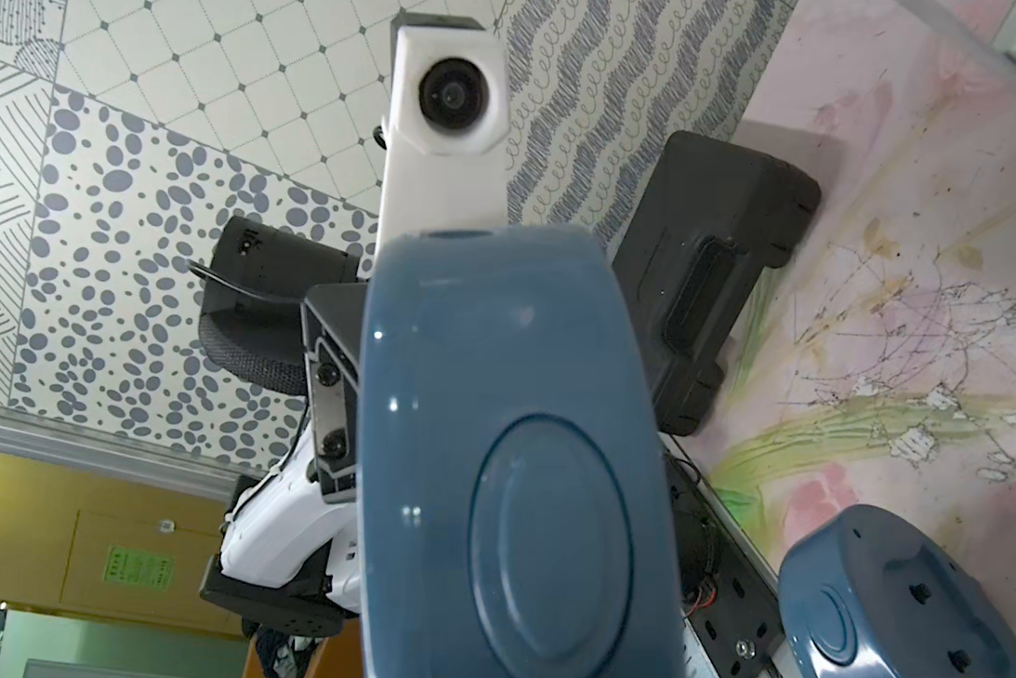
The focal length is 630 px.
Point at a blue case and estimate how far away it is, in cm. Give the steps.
Location: (521, 579)
Opposite edges: (363, 591), (676, 566)
Span in the image = sqrt((676 - 363)**2 + (591 - 566)**2) = 314 px
True span ~ 3.9 cm
Depth = focal length * true span / span in the image = 630 * 3.9 / 314 = 7.8 cm
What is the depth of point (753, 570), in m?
0.461
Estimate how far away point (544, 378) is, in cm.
8.3
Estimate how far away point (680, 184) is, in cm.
58.3
